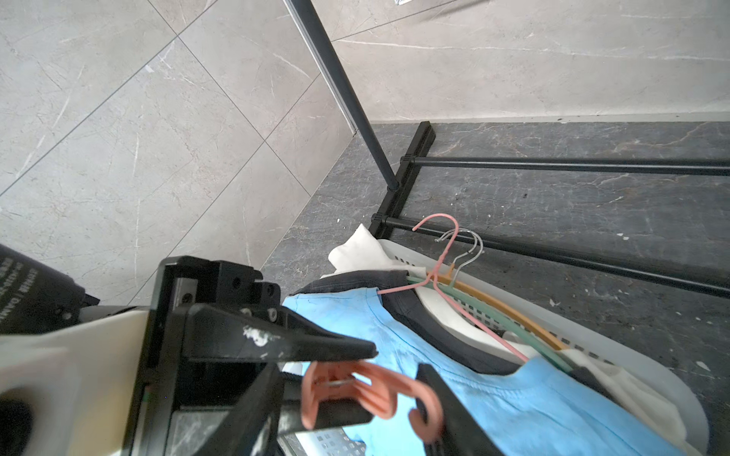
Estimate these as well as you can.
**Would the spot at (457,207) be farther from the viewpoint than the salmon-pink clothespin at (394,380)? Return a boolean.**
true

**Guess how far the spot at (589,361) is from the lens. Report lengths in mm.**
about 214 millimeters

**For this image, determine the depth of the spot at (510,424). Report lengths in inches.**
about 7.8 inches

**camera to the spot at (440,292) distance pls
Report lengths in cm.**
about 29.8 centimeters

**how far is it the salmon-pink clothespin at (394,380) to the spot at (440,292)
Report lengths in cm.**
about 22.2 centimeters

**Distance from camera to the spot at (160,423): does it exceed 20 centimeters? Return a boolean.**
false

